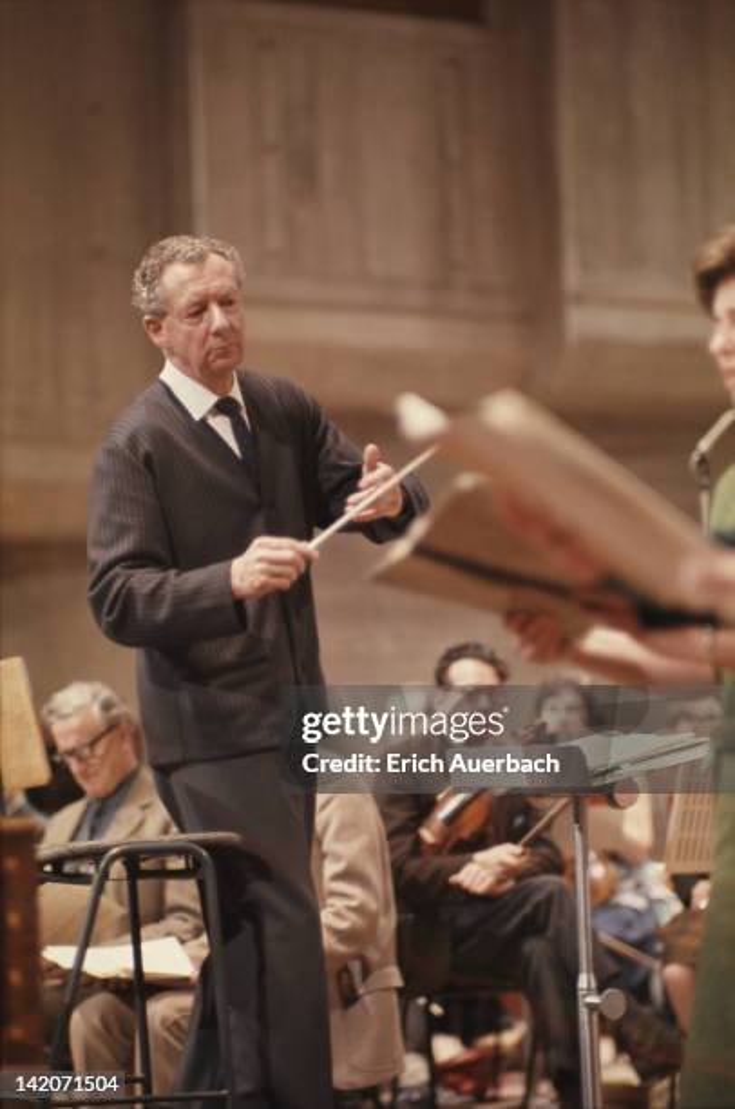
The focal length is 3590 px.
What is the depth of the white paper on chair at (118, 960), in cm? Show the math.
Edges: (43, 960), (192, 960)
True size ≈ 33.2 cm
Size in pixels = 192 - 43 = 149 px
Depth = focal length · true size / size in pixels = 3590 · 33.2 / 149 = 799.9 cm
